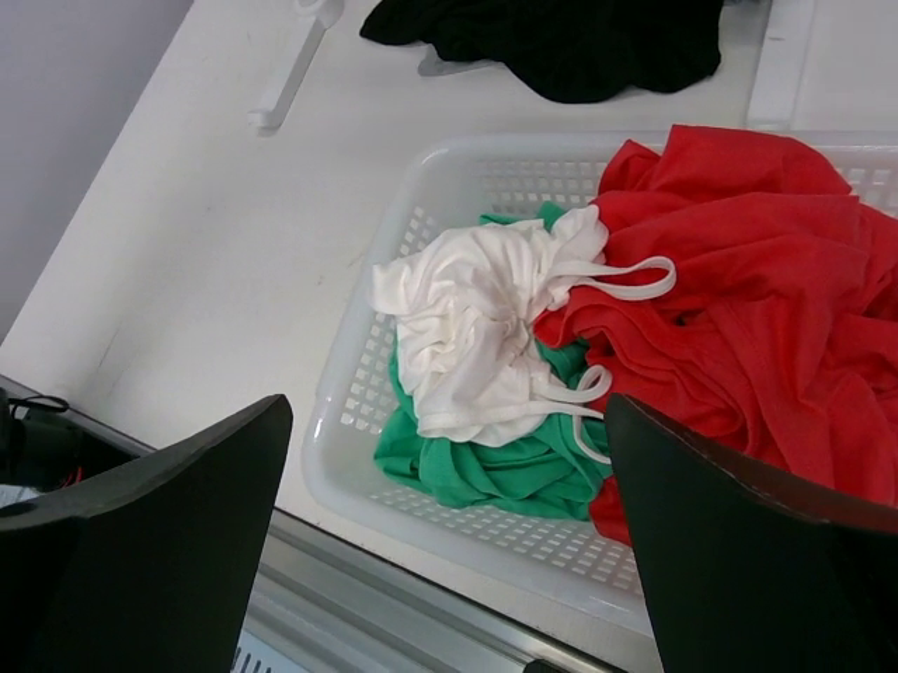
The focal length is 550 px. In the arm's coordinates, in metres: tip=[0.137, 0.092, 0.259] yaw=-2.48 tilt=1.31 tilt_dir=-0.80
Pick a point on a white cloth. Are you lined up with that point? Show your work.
White cloth: pixel (466, 297)
Spot straight below the gripper: (582, 501)
Offset right in the image: about -0.042 m
Offset up in the image: about 0.105 m
Image right, in the arm's axes = (cos(yaw), sin(yaw)) = (cos(-2.48), sin(-2.48)) = (-0.789, -0.614)
Image up, in the arm's axes = (-sin(yaw), cos(yaw)) = (0.614, -0.789)
Move = offset right * image right + offset up * image up = -0.042 * (-0.789, -0.614) + 0.105 * (0.614, -0.789) = (0.098, -0.057) m
New position = tip + move = (0.137, 0.092) + (0.098, -0.057) = (0.235, 0.035) m
Distance to move = sqrt(0.098^2 + (-0.057)^2) = 0.113 m
Lined up (within 0.02 m)? 0.113 >= 0.02, so no
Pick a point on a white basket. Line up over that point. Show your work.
White basket: pixel (466, 178)
Spot straight below the gripper: (582, 501)
Offset right in the image: about -0.053 m
Offset up in the image: about 0.221 m
Image right, in the arm's axes = (cos(yaw), sin(yaw)) = (cos(-2.48), sin(-2.48)) = (-0.789, -0.614)
Image up, in the arm's axes = (-sin(yaw), cos(yaw)) = (0.614, -0.789)
Move = offset right * image right + offset up * image up = -0.053 * (-0.789, -0.614) + 0.221 * (0.614, -0.789) = (0.178, -0.142) m
New position = tip + move = (0.137, 0.092) + (0.178, -0.142) = (0.315, -0.050) m
Distance to move = sqrt(0.178^2 + (-0.142)^2) = 0.228 m
Lined up before moving (within 0.02 m)? 0.228 >= 0.02, so no
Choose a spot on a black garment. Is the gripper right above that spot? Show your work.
Black garment: pixel (575, 49)
Spot straight below the gripper: (582, 501)
Offset right in the image: about 0.030 m
Offset up in the image: about 0.385 m
Image right, in the arm's axes = (cos(yaw), sin(yaw)) = (cos(-2.48), sin(-2.48)) = (-0.789, -0.614)
Image up, in the arm's axes = (-sin(yaw), cos(yaw)) = (0.614, -0.789)
Move = offset right * image right + offset up * image up = 0.030 * (-0.789, -0.614) + 0.385 * (0.614, -0.789) = (0.213, -0.322) m
New position = tip + move = (0.137, 0.092) + (0.213, -0.322) = (0.350, -0.230) m
Distance to move = sqrt(0.213^2 + (-0.322)^2) = 0.386 m
Lined up (within 0.02 m)? 0.386 >= 0.02, so no
